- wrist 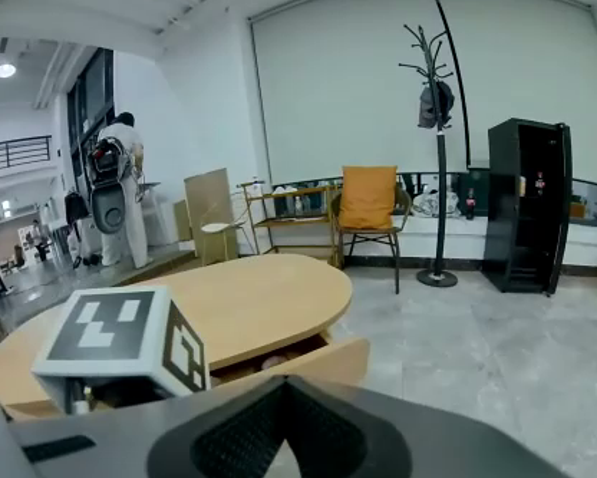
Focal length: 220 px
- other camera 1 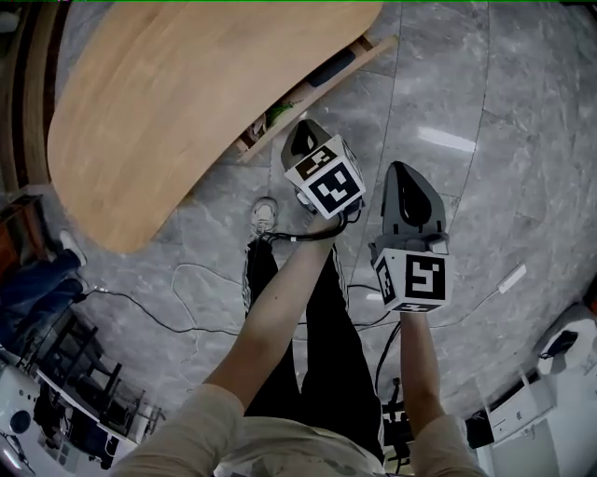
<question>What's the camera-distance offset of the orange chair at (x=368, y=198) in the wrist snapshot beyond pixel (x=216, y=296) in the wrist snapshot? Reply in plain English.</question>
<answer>Roughly 0.996 metres farther from the camera.</answer>
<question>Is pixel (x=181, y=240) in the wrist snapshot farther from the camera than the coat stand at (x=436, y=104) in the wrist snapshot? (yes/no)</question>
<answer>Yes.</answer>
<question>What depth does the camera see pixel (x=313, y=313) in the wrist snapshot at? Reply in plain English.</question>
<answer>I'd estimate 0.357 metres.</answer>
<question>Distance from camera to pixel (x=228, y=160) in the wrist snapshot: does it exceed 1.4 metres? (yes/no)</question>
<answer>Yes.</answer>
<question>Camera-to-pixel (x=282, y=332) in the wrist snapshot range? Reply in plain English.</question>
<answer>I'd say 0.311 metres.</answer>
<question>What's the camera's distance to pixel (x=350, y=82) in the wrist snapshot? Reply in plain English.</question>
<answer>Close to 1.601 metres.</answer>
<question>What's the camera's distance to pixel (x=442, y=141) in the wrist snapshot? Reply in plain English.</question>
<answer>Close to 1.179 metres.</answer>
